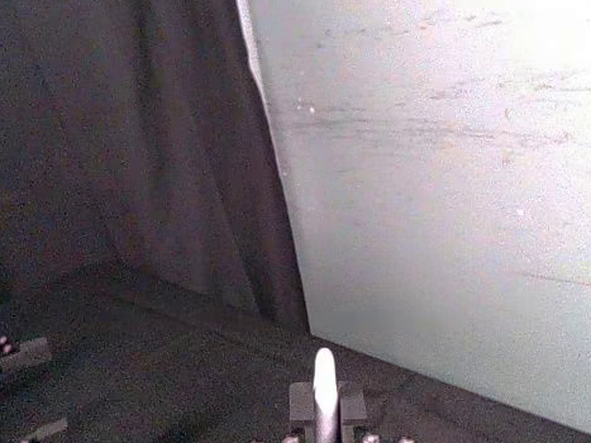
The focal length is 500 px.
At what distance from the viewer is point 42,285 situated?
777 mm

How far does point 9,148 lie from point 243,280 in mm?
445

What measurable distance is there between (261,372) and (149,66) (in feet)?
1.736

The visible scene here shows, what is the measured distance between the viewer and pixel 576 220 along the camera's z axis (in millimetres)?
602

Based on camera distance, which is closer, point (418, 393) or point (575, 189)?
point (418, 393)

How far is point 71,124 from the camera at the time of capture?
2.479 feet

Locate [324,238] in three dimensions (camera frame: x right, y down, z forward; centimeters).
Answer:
(5.2, 3.0, 89.4)

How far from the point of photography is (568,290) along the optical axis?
64.2 centimetres

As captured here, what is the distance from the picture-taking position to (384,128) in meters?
0.727

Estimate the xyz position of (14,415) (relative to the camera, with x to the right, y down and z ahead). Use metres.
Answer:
(-0.288, 0.199, 0.508)

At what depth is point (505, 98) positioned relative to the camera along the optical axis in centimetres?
60.0

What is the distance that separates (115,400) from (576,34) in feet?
2.012

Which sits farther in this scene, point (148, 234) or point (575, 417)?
point (148, 234)

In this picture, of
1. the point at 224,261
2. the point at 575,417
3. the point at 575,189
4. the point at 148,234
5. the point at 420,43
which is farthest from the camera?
the point at 224,261

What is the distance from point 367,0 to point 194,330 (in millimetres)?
485

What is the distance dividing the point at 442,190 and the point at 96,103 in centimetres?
53.4

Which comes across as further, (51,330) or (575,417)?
(575,417)

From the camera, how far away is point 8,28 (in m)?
0.669

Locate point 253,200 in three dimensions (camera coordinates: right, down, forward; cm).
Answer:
(-7.3, -3.7, 87.6)

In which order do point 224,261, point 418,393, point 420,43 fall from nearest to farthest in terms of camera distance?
1. point 418,393
2. point 420,43
3. point 224,261

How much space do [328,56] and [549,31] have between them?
30.7 centimetres

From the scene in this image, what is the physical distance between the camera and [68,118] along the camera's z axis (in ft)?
2.464

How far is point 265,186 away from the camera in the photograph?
0.866 meters
